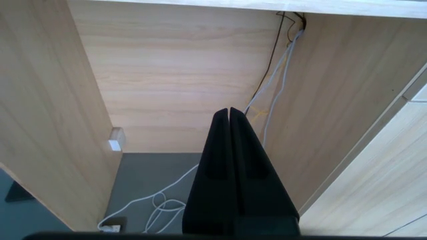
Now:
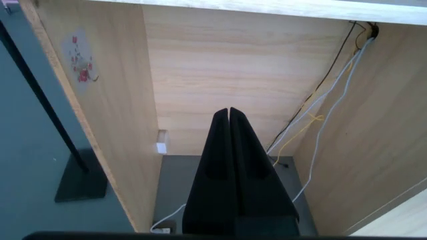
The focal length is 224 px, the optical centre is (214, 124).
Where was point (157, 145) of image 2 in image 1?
[110, 142]
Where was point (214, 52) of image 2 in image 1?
[149, 48]
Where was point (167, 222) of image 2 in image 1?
[117, 219]
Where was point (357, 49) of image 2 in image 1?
[290, 41]
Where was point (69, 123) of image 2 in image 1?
hidden
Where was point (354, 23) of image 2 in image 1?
[283, 16]
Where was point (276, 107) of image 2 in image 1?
[226, 102]
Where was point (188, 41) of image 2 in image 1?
[121, 37]
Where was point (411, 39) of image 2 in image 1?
[326, 29]
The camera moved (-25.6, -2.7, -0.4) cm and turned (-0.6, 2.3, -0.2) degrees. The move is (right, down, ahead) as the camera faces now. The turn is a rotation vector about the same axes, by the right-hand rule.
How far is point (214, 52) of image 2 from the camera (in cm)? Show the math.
Match in image 1: (149, 48)
Lens distortion: small
With the camera's turn undone = (149, 48) rotated by (0.6, -2.3, 0.2) degrees = (139, 44)
Parallax in x = 139 − 214 = -75 px
Pixels from centre = 139 − 214 = -75 px
Depth = (focal length × move right − pixels from centre × move ahead) / parallax = (224 × (-25.6) − (-75) × (-0.4)) / (-75) = (-5734.4 − 30) / (-75) = -5764.4 / (-75) = 76.9 cm
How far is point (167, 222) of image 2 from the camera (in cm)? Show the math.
Match in image 1: (117, 219)
Lens distortion: small
With the camera's turn undone = (117, 219) rotated by (0.6, -2.3, 0.2) degrees = (106, 218)
Parallax in x = 106 − 167 = -61 px
Pixels from centre = 106 − 214 = -108 px
Depth = (focal length × move right − pixels from centre × move ahead) / parallax = (224 × (-25.6) − (-108) × (-0.4)) / (-61) = (-5734.4 − 43.2) / (-61) = -5777.6 / (-61) = 94.7 cm
